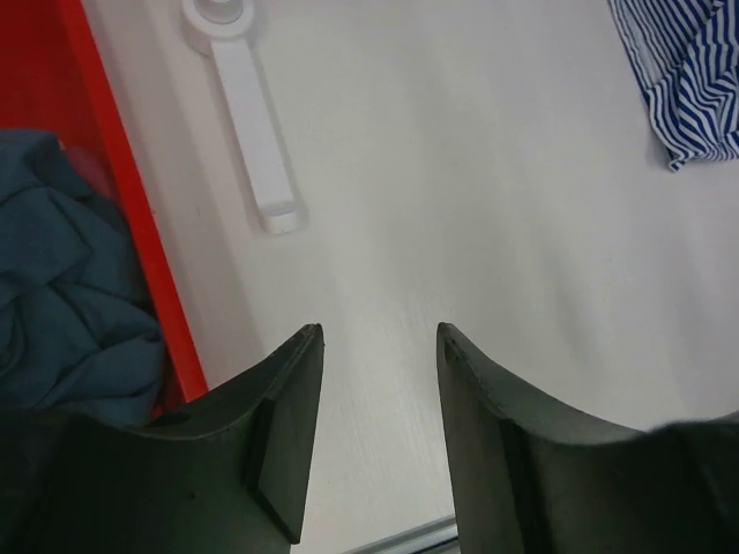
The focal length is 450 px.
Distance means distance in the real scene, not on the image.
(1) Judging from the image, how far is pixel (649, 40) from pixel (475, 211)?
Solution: about 30.7cm
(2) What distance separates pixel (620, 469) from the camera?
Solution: about 4.1cm
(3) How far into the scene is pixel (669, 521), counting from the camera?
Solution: about 3.5cm
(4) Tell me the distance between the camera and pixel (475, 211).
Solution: about 40.5cm
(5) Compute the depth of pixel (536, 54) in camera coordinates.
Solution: about 45.3cm
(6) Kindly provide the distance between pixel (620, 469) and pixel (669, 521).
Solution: about 0.7cm
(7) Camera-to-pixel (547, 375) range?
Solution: about 39.7cm
